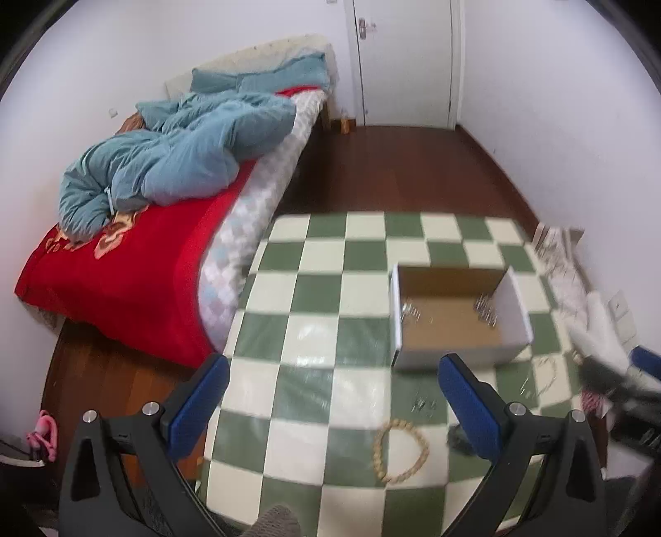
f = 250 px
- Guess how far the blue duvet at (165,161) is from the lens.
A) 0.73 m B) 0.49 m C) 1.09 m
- B
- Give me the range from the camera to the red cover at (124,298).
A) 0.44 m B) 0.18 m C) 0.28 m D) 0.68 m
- A
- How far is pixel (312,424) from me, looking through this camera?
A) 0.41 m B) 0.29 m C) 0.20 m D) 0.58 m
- B
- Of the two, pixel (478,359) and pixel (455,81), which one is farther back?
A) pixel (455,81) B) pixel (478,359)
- A
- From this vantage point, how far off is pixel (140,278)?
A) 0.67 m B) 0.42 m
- B
